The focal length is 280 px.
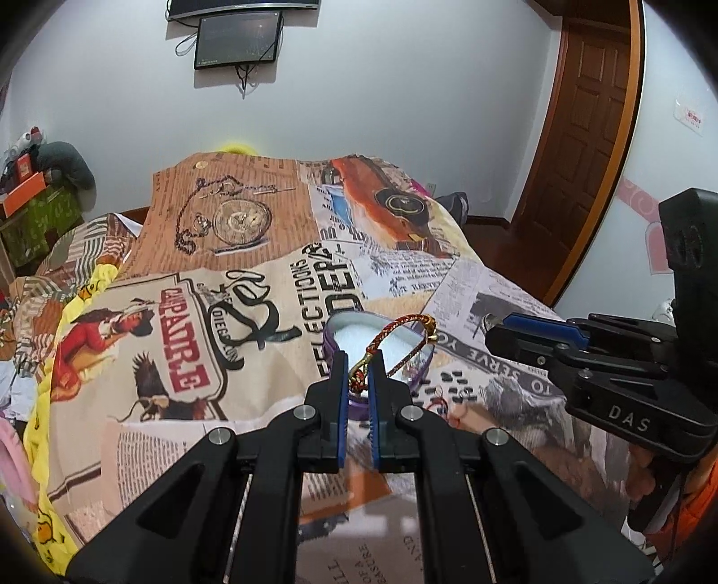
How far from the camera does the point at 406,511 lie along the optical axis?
0.440ft

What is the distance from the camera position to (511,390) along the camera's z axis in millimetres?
236

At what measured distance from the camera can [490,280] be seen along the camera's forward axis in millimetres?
393

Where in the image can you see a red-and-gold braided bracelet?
(395, 341)

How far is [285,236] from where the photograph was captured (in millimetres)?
516

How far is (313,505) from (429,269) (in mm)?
331

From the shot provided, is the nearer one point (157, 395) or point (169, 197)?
point (157, 395)

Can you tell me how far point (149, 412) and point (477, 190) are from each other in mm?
2151

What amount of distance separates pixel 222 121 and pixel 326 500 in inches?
58.75

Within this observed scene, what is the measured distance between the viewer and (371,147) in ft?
4.66

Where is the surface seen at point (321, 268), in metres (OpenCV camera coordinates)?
(-0.048, -0.026, 0.340)

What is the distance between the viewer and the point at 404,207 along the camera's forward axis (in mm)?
720

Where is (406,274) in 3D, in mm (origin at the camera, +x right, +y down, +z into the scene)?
(62, -21, 368)

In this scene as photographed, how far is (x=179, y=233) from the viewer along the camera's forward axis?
46.6 cm

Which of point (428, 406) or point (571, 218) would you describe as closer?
point (428, 406)

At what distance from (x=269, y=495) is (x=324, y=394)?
0.147ft

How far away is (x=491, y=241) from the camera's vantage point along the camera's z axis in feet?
6.25

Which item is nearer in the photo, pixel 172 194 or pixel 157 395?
pixel 157 395
